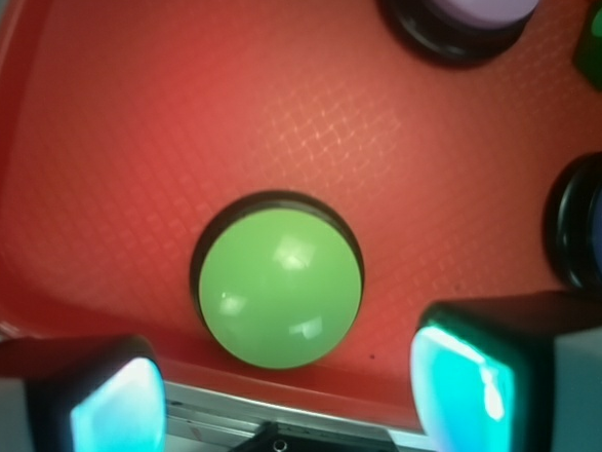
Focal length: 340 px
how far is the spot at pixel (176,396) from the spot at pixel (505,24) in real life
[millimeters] It comes to 252 mm.
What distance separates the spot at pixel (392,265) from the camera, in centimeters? I'd say 18.5 cm.
